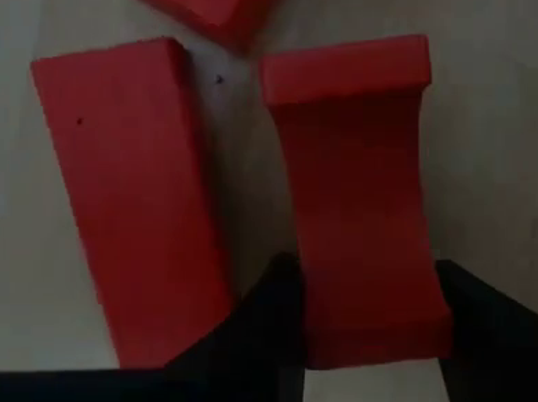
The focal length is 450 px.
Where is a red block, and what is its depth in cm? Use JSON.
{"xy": [117, 97], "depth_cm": 9.3}
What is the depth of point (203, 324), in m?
0.101
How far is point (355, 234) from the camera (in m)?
0.090
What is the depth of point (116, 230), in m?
0.097
